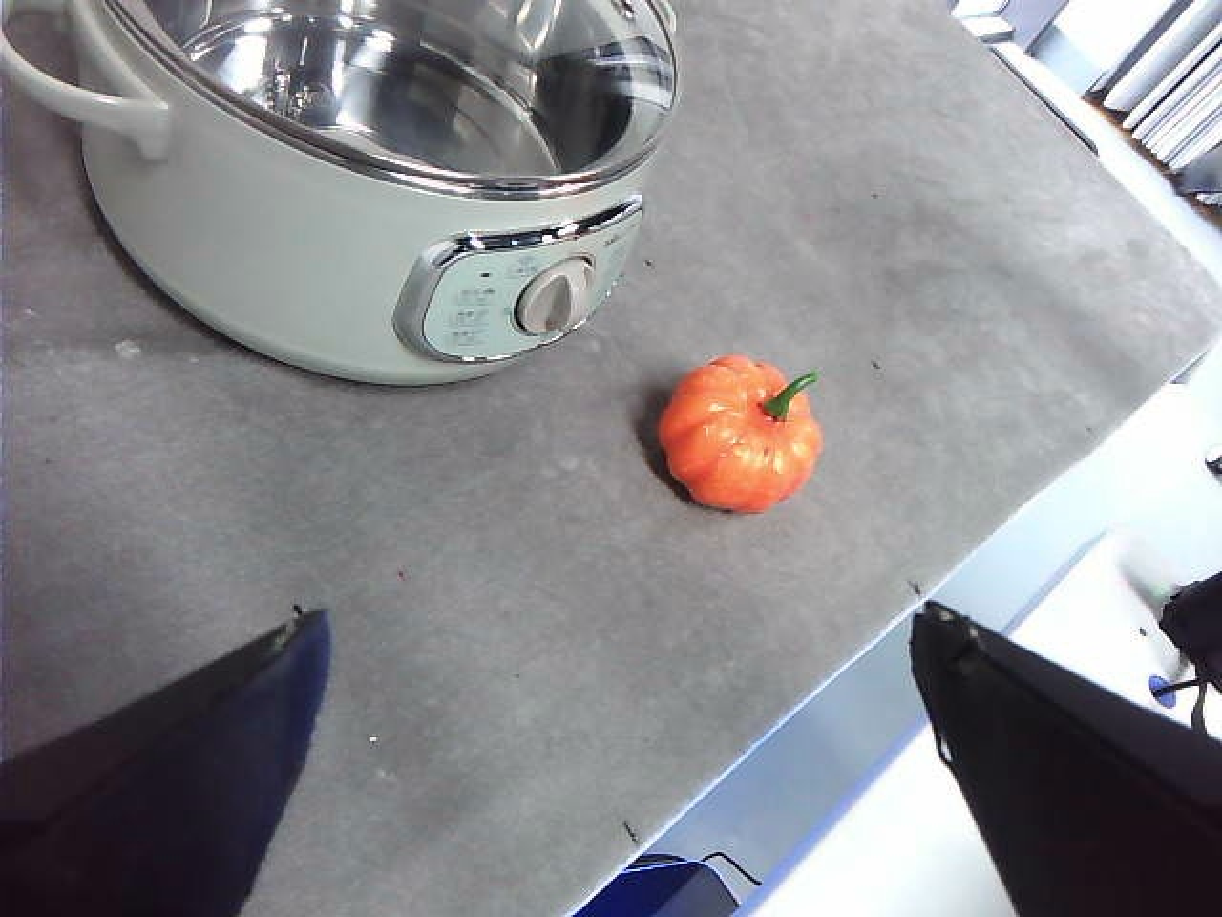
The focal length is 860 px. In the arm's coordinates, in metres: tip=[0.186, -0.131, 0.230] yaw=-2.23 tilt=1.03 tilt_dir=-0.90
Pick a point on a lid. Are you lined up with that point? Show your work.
Lid: at (461, 96)
Where the gripper would land, going straight down: (395, 893)
Error right in the picture: about -0.028 m, after correcting for the viewing angle (in raw pixels, the point is right of the landing spot)
Error up in the picture: about 0.397 m
Picture right, in the arm's axes = (cos(yaw), sin(yaw)) = (cos(-2.23), sin(-2.23)) = (-0.612, -0.790)
Picture up, in the arm's axes = (-sin(yaw), cos(yaw)) = (0.790, -0.612)
Move = error right * picture right + error up * picture up = -0.028 * (-0.612, -0.790) + 0.397 * (0.790, -0.612) = (0.331, -0.221) m
New position = tip + move = (0.186, -0.131) + (0.331, -0.221) = (0.517, -0.352) m
Distance to move = sqrt(0.331^2 + (-0.221)^2) = 0.398 m
Lined up (within 0.02 m)? 0.398 >= 0.02, so no
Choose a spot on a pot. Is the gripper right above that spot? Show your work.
Pot: at (388, 191)
Where the gripper would land, going straight down: (395, 893)
Error right in the picture: about -0.051 m
Error up in the picture: about 0.200 m
Picture right, in the arm's axes = (cos(yaw), sin(yaw)) = (cos(-2.23), sin(-2.23)) = (-0.612, -0.790)
Picture up, in the arm's axes = (-sin(yaw), cos(yaw)) = (0.790, -0.612)
Move = error right * picture right + error up * picture up = -0.051 * (-0.612, -0.790) + 0.200 * (0.790, -0.612) = (0.189, -0.082) m
New position = tip + move = (0.186, -0.131) + (0.189, -0.082) = (0.375, -0.213) m
Distance to move = sqrt(0.189^2 + (-0.082)^2) = 0.206 m
Lined up (within 0.02 m)? 0.206 >= 0.02, so no
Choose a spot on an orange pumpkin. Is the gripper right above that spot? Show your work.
Orange pumpkin: at (739, 434)
Where the gripper would land, going straight down: (395, 893)
Error right in the picture: about 0.132 m
Error up in the picture: about 0.203 m
Picture right, in the arm's axes = (cos(yaw), sin(yaw)) = (cos(-2.23), sin(-2.23)) = (-0.612, -0.790)
Picture up, in the arm's axes = (-sin(yaw), cos(yaw)) = (0.790, -0.612)
Move = error right * picture right + error up * picture up = 0.132 * (-0.612, -0.790) + 0.203 * (0.790, -0.612) = (0.080, -0.229) m
New position = tip + move = (0.186, -0.131) + (0.080, -0.229) = (0.266, -0.360) m
Distance to move = sqrt(0.080^2 + (-0.229)^2) = 0.243 m
Lined up (within 0.02 m)? 0.243 >= 0.02, so no
